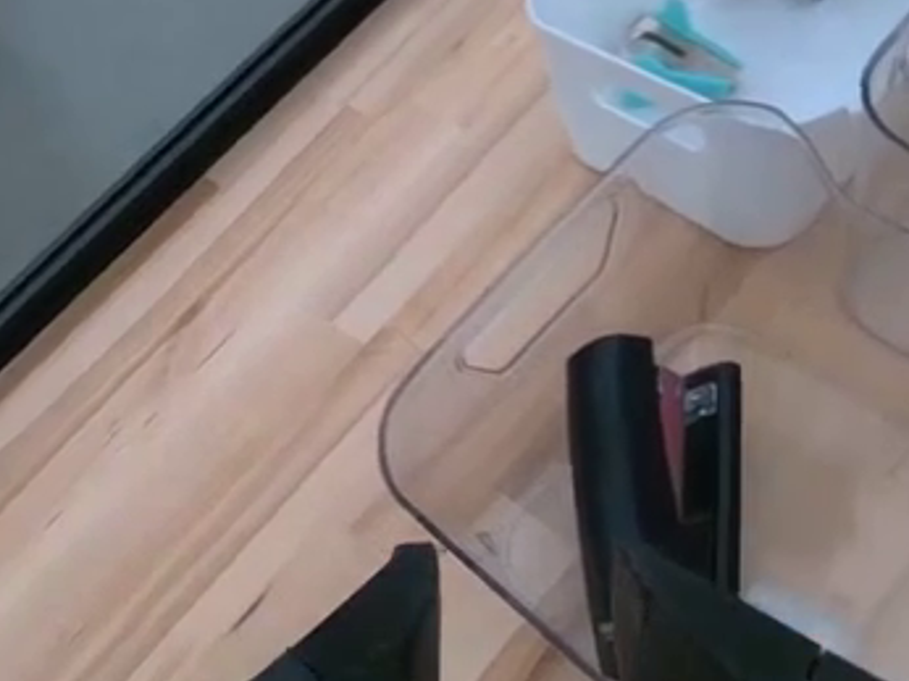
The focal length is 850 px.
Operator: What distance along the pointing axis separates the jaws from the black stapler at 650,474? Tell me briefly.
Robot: Still 0.167 metres.
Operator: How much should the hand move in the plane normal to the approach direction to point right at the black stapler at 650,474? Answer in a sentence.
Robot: You'd move 0.055 metres to the right and 0.052 metres down.
